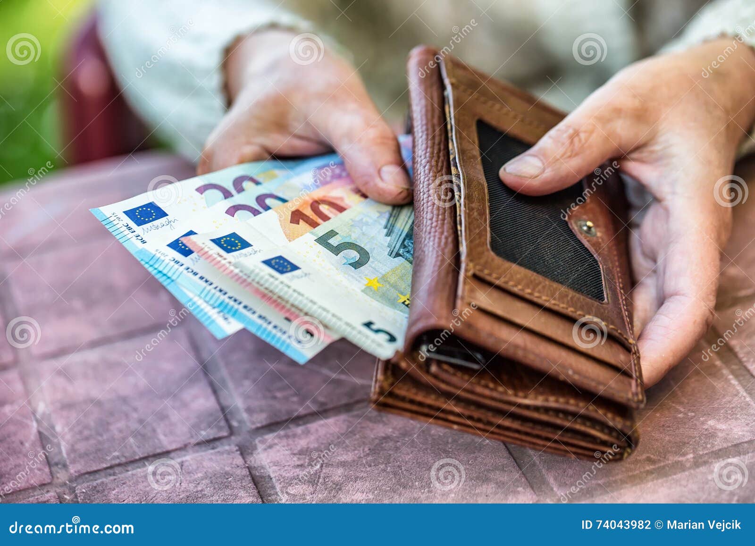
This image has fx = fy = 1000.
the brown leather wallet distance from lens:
12.4 in
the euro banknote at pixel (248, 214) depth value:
14.6 in
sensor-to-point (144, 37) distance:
19.3 in
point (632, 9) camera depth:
18.8 in
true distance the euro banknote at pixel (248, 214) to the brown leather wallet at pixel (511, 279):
4.3 in
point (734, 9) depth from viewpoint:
17.3 in
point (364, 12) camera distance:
20.5 in
